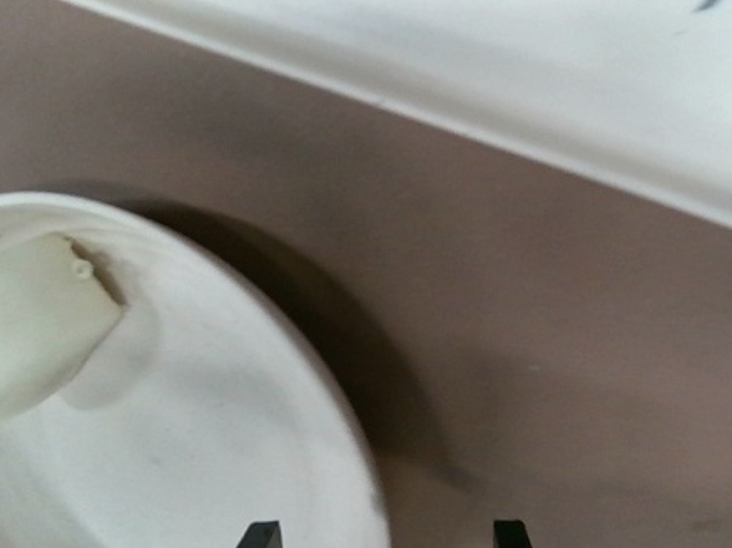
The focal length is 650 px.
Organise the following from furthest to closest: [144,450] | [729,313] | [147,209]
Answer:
[144,450] > [147,209] > [729,313]

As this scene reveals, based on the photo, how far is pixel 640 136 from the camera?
0.474 feet

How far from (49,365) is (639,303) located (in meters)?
0.177

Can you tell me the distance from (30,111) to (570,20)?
0.555 ft

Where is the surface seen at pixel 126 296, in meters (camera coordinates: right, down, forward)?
(-0.076, 0.008, 0.215)

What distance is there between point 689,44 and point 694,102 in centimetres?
1.2

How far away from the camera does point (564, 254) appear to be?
0.530 feet

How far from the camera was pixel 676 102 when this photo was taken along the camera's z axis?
0.459 ft

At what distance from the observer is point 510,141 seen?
0.154m

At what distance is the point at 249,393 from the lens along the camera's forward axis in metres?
0.205

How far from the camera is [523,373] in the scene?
17.5 centimetres

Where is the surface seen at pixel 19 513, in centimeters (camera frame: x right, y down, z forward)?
(-13.5, 9.4, 26.0)

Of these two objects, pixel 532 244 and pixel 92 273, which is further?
pixel 92 273

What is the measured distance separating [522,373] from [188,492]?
13.0cm

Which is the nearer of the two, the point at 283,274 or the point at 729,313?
the point at 729,313

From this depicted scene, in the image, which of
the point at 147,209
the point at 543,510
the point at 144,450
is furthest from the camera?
the point at 144,450

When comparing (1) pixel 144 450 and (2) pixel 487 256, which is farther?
(1) pixel 144 450

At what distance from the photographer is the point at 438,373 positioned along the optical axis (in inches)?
7.29

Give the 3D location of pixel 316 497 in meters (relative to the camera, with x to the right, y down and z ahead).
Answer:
(-0.016, 0.072, 0.205)

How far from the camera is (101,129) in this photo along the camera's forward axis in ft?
0.687

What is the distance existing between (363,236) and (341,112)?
3.3 cm

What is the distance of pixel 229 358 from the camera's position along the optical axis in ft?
0.668

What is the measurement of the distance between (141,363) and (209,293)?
46mm
